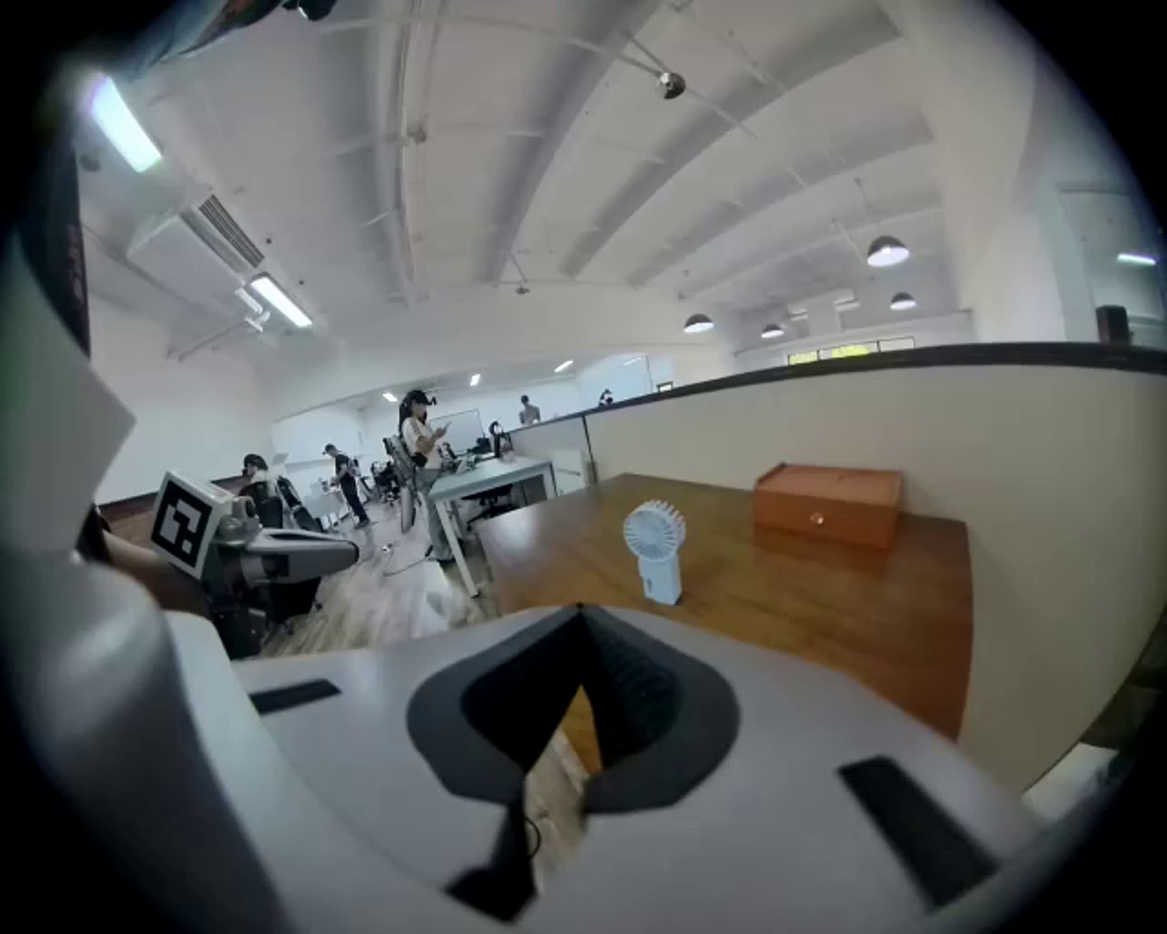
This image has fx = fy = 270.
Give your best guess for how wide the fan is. 59 mm
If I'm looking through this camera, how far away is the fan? 317 mm
